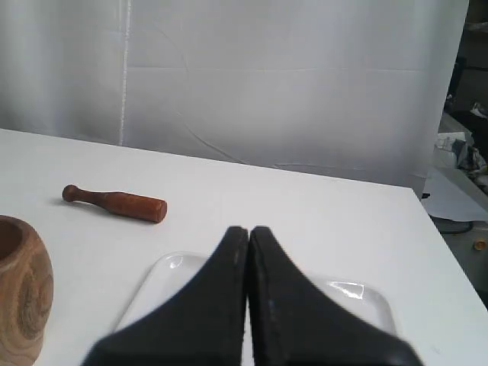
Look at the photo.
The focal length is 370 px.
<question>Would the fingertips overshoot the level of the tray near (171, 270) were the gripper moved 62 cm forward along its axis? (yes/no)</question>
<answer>Yes</answer>
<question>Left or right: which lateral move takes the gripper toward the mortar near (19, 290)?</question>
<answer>Left</answer>
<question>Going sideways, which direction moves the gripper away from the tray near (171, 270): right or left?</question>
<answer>Right</answer>
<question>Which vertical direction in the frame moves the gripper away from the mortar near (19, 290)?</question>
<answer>Up</answer>
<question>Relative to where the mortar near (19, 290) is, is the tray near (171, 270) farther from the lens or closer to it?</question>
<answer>Farther</answer>
